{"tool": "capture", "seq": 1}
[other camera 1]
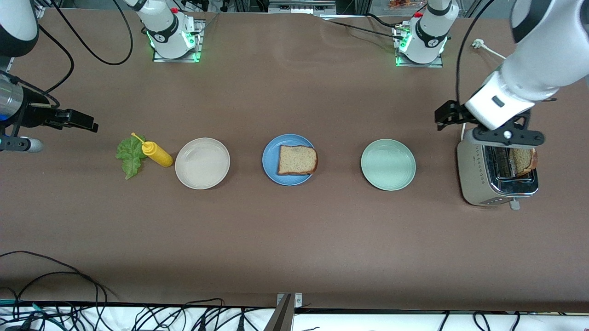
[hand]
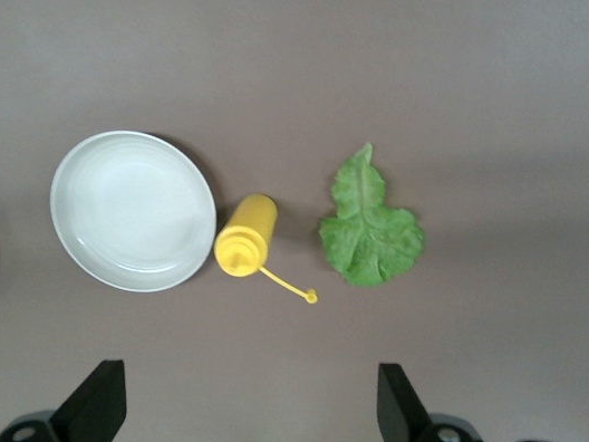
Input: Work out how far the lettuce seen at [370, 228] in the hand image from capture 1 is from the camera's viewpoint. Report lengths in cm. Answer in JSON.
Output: {"answer_cm": 51.0}
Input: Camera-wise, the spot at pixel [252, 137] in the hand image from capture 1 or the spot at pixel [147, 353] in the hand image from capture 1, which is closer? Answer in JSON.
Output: {"answer": "spot at pixel [252, 137] in the hand image from capture 1"}
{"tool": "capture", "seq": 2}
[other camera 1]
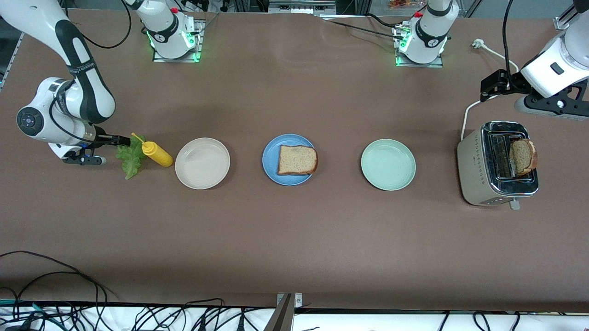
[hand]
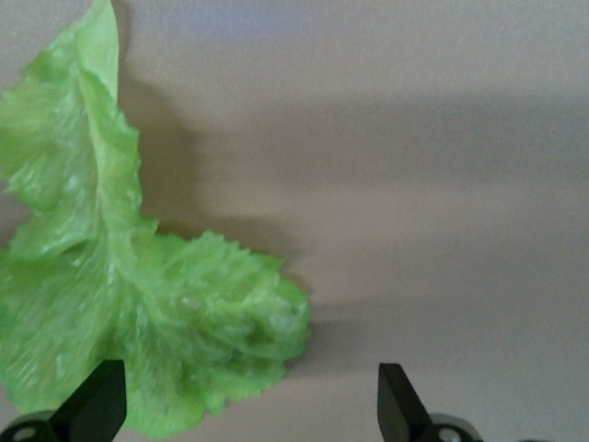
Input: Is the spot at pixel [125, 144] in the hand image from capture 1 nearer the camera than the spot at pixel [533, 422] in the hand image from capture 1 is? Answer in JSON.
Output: {"answer": true}
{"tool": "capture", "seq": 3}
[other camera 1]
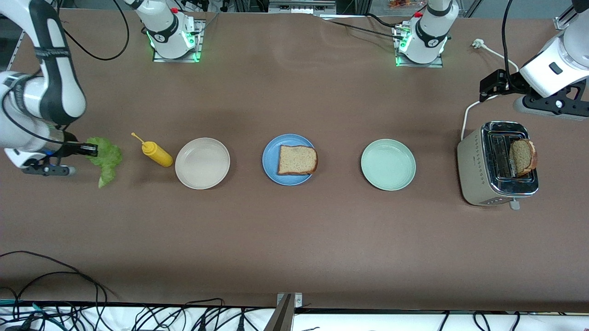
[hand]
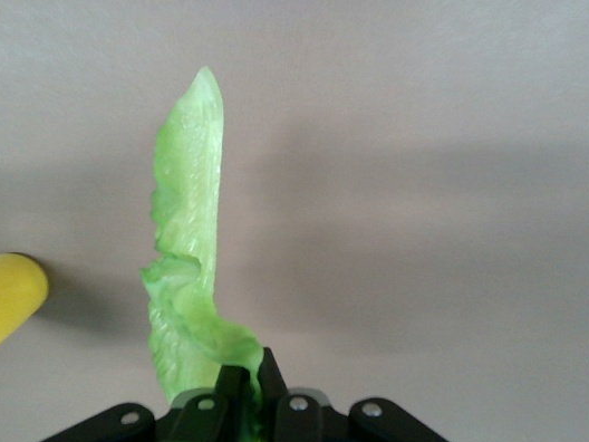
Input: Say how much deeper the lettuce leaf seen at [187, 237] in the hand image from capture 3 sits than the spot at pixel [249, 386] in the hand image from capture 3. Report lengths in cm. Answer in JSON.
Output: {"answer_cm": 3.5}
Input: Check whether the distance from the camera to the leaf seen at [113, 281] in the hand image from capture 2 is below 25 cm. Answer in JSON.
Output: {"answer": true}
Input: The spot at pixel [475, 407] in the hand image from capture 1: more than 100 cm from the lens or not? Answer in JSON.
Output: {"answer": false}
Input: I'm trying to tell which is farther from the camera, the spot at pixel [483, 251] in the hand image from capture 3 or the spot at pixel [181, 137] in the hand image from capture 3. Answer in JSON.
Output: {"answer": "spot at pixel [483, 251] in the hand image from capture 3"}
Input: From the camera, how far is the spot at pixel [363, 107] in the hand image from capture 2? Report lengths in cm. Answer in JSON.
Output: {"answer_cm": 15.3}
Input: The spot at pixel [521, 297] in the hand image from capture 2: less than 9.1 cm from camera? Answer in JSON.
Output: {"answer": false}
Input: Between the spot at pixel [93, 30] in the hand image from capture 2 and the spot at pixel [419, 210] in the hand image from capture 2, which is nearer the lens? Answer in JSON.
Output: {"answer": "spot at pixel [93, 30] in the hand image from capture 2"}
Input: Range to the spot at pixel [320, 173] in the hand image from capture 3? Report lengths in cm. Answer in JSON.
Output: {"answer_cm": 28.0}
